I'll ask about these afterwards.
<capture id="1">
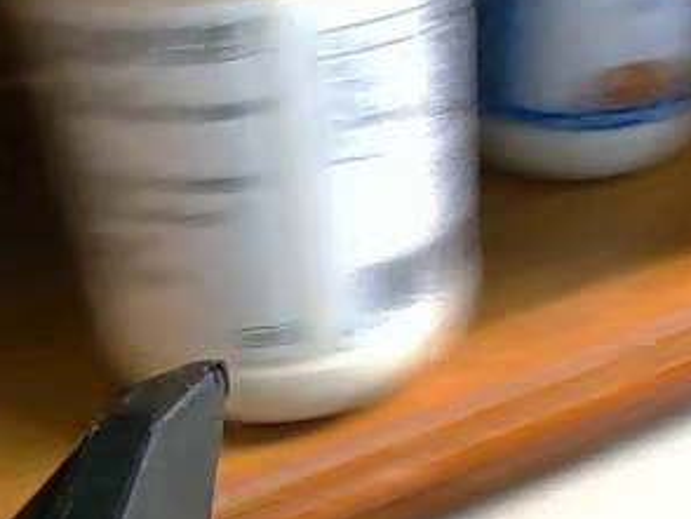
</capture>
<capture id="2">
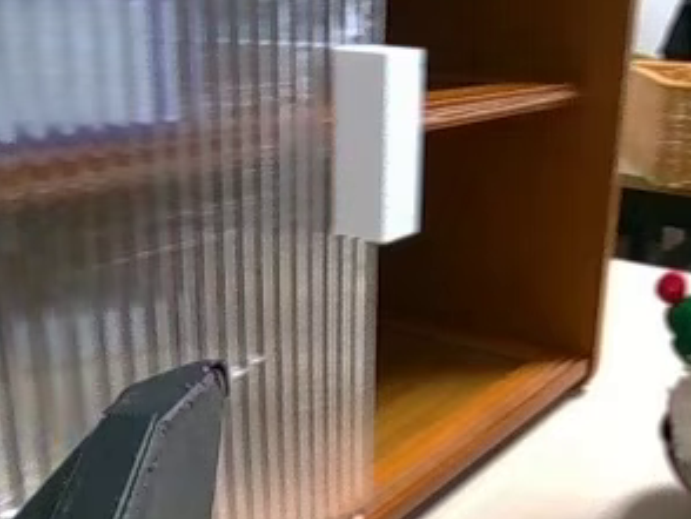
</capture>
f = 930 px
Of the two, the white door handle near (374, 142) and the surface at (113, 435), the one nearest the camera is the surface at (113, 435).
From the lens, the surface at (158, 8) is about 25 cm away.
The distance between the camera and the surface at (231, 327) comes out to 28 cm.
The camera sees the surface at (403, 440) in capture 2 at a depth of 41 cm.
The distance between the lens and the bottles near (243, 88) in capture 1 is 12 cm.
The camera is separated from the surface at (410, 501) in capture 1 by 13 cm.
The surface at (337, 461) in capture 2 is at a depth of 34 cm.
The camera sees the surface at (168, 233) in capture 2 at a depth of 26 cm.
